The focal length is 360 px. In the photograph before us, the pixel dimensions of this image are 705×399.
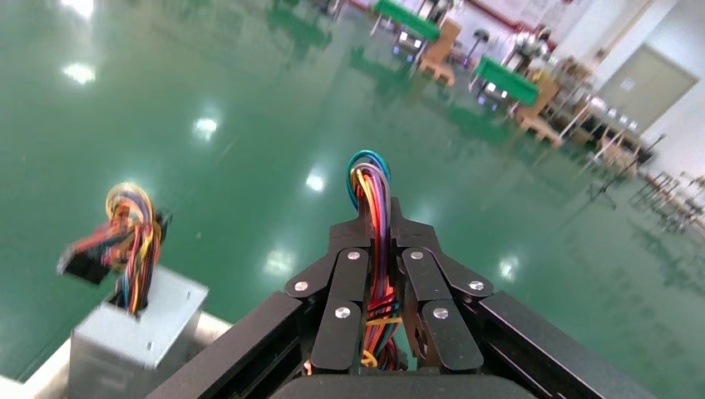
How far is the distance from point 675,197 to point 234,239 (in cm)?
595.6

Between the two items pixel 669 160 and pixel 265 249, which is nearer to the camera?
pixel 265 249

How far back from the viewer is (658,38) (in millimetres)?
4821

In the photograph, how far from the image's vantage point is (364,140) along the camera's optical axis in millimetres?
2797

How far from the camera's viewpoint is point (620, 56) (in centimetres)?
502.1

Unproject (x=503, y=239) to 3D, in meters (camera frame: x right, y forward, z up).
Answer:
(1.074, 2.615, -0.263)

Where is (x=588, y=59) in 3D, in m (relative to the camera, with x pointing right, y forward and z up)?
(3.351, 5.156, 2.069)

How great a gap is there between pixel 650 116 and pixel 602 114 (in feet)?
3.152

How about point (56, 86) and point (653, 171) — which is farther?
point (653, 171)

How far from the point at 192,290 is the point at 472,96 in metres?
4.815

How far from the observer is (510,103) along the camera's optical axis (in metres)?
5.010

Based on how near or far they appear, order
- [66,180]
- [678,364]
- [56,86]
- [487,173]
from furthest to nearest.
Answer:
[487,173] → [678,364] → [56,86] → [66,180]

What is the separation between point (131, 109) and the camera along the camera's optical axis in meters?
2.004

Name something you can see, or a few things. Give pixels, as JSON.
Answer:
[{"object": "wires", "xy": [372, 179]}]

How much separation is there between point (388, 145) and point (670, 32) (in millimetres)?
4675

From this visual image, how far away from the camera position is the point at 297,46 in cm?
351.4

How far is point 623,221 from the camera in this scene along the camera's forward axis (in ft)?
12.451

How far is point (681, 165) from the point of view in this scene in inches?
195.15
